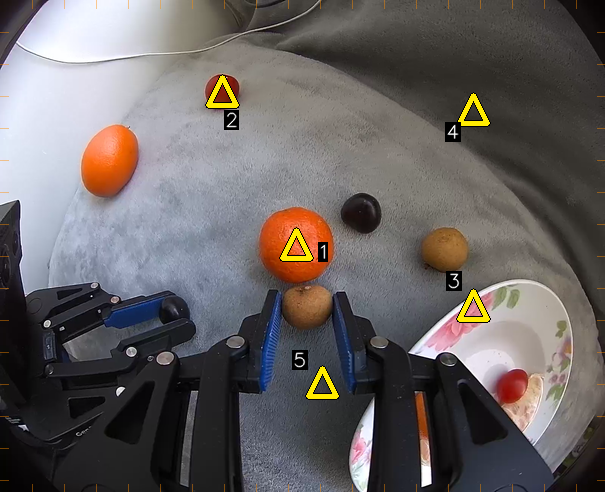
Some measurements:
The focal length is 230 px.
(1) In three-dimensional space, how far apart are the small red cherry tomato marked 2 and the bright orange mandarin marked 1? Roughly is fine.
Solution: 0.15m.
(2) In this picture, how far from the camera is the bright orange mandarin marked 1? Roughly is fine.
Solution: 0.11m.
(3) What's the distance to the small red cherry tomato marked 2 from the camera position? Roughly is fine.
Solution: 0.16m.
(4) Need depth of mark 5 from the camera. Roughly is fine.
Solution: 0.12m.
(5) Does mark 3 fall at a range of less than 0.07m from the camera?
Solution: No.
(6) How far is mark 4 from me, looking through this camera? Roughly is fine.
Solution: 0.13m.
